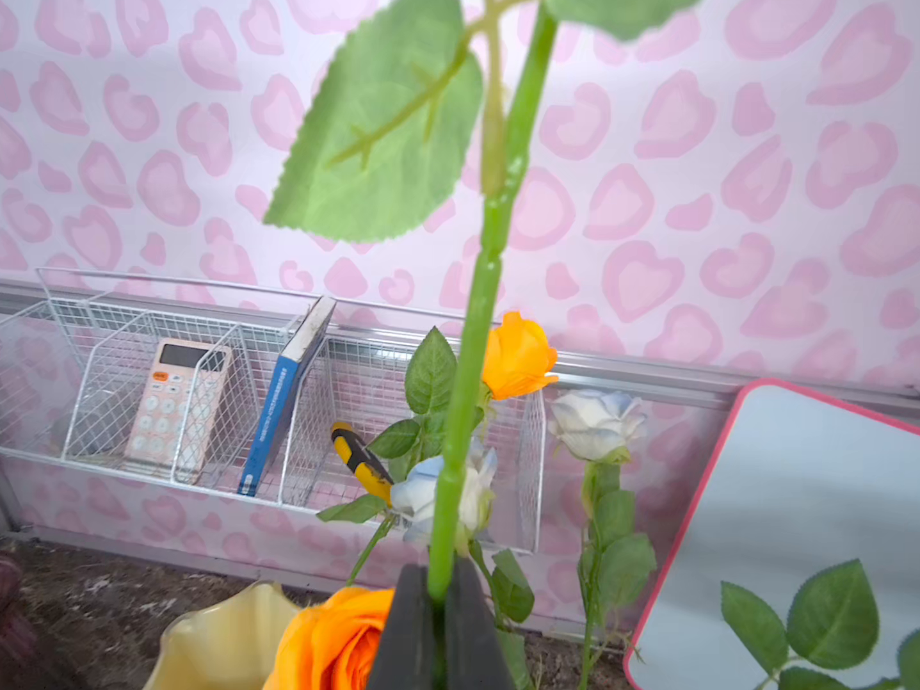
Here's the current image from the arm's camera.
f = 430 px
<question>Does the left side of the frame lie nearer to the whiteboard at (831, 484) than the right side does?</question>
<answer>no</answer>
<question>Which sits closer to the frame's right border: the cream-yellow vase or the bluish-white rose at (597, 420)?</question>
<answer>the bluish-white rose</answer>
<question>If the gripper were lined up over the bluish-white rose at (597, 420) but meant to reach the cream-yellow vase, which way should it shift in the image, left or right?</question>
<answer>left</answer>
